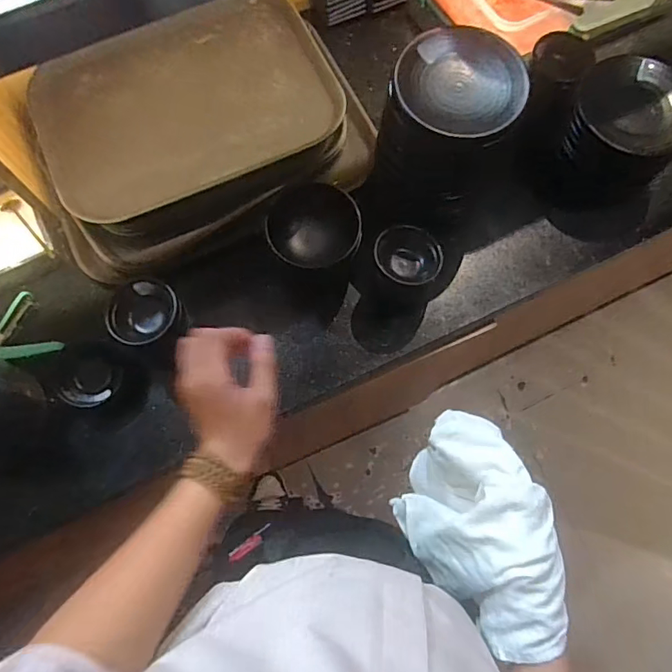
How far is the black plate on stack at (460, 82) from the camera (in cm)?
51.0
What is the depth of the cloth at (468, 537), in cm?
49.8
